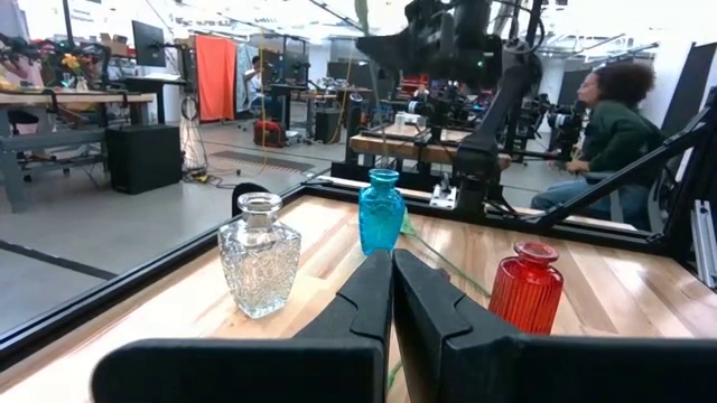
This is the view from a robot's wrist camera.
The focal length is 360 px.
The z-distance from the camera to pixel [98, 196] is 120.8 inches.
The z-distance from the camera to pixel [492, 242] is 25.7 inches.
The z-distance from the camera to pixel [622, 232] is 28.0 inches.
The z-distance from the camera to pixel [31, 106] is 111.1 inches.
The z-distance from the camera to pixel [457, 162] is 27.9 inches.
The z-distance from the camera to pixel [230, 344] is 1.4 inches.
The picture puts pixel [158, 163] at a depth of 130.1 inches.
